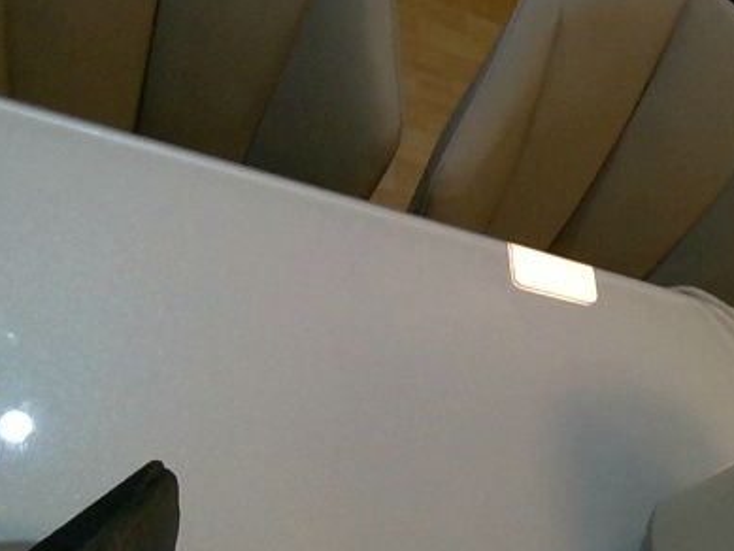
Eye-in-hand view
depth from camera for pixel (631, 34)
Roughly is fine.
Depth: 77 cm.
What's the camera's distance to pixel (202, 495)? Roughly is fine.
Roughly 46 cm from the viewpoint.
Calculate the distance from pixel (202, 495) to pixel (168, 529). Roughly is fine.
Somewhere around 38 cm.
what depth is pixel (180, 250) at
Roughly is fine.
It's about 57 cm away.
